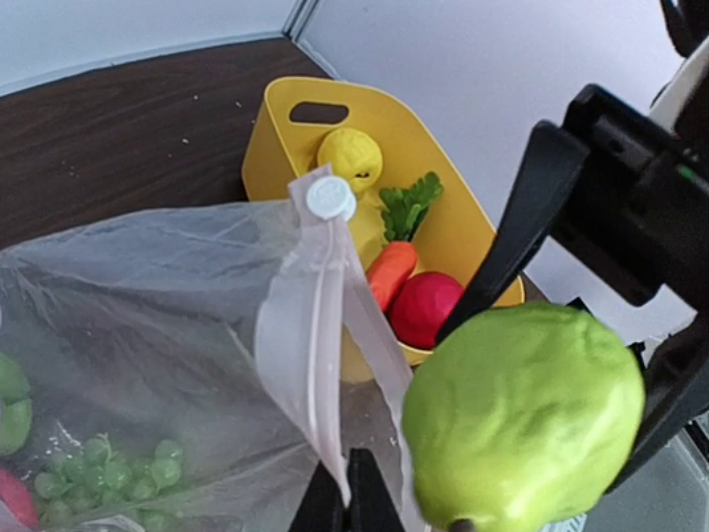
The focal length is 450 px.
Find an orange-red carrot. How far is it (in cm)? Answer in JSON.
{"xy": [388, 272], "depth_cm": 45.1}
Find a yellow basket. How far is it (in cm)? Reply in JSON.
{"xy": [453, 239], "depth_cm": 48.7}
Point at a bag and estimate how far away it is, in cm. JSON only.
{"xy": [129, 378], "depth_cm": 26.9}
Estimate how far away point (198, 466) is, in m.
0.244
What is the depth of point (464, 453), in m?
0.081
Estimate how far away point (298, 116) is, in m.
0.490
